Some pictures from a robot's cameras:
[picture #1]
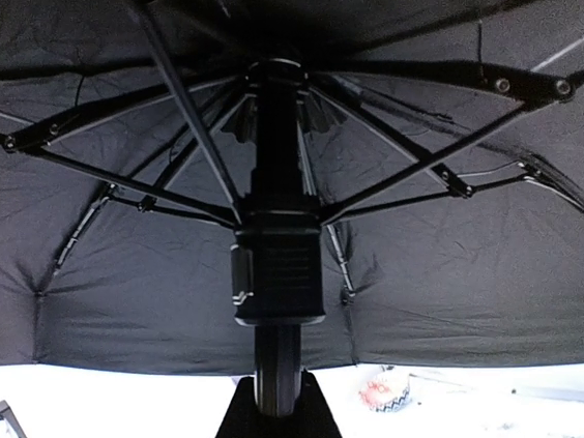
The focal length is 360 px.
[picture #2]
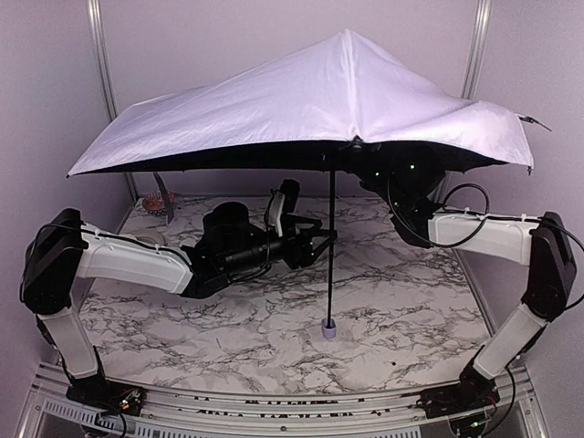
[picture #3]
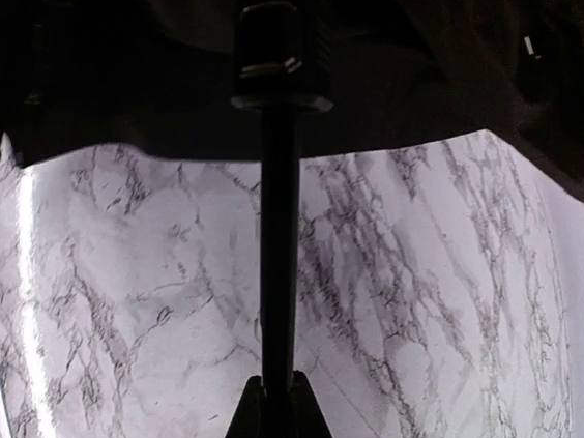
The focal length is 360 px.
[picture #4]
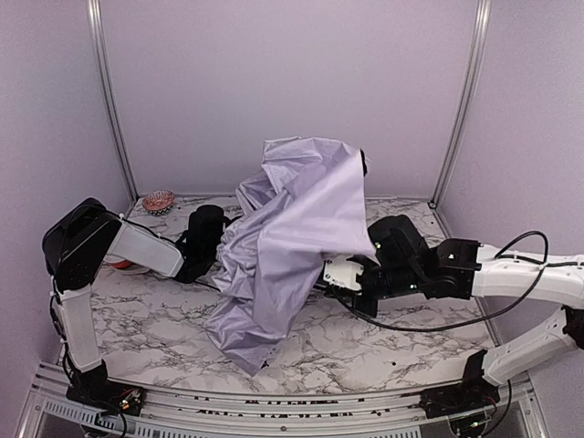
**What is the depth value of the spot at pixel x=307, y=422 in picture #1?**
7.0 centimetres

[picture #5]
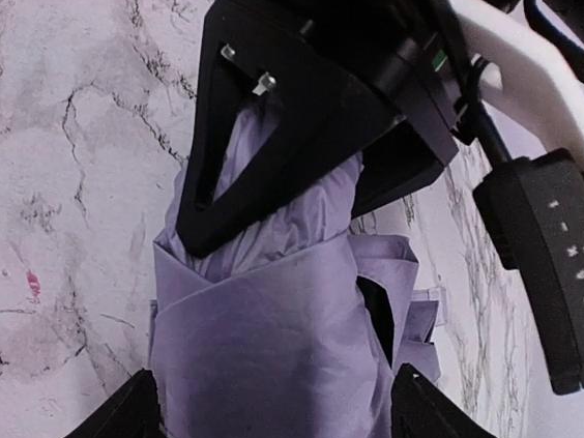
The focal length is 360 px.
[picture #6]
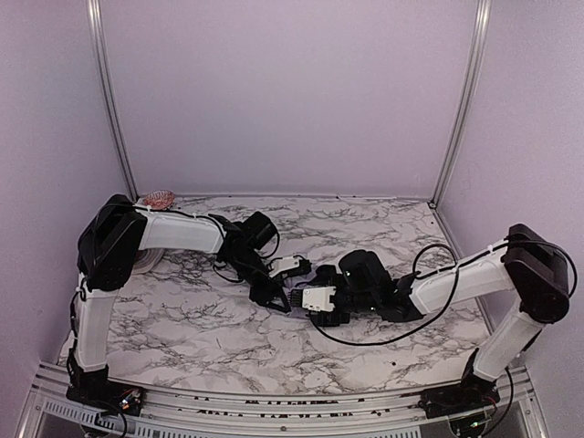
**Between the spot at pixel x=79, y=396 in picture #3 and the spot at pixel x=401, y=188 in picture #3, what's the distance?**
34.2 centimetres

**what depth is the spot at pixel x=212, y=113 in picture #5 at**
10.4 centimetres

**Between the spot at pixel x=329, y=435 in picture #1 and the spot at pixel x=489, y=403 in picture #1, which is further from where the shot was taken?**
the spot at pixel x=489, y=403 in picture #1

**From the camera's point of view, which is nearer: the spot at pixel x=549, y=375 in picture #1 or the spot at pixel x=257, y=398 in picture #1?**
the spot at pixel x=257, y=398 in picture #1

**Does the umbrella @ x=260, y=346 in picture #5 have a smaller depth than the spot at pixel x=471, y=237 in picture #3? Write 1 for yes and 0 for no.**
1

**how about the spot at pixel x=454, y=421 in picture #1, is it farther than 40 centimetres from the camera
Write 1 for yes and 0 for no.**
1

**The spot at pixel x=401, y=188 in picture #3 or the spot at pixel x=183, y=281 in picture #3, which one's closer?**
the spot at pixel x=183, y=281 in picture #3

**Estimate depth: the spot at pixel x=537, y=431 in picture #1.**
38.9 centimetres

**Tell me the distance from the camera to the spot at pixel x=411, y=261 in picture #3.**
33.8 centimetres

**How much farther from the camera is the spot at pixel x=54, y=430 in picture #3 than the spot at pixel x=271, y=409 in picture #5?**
8.4 centimetres

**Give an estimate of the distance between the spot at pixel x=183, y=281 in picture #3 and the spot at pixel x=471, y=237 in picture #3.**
32.6 centimetres

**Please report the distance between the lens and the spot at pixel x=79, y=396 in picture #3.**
19.2 centimetres

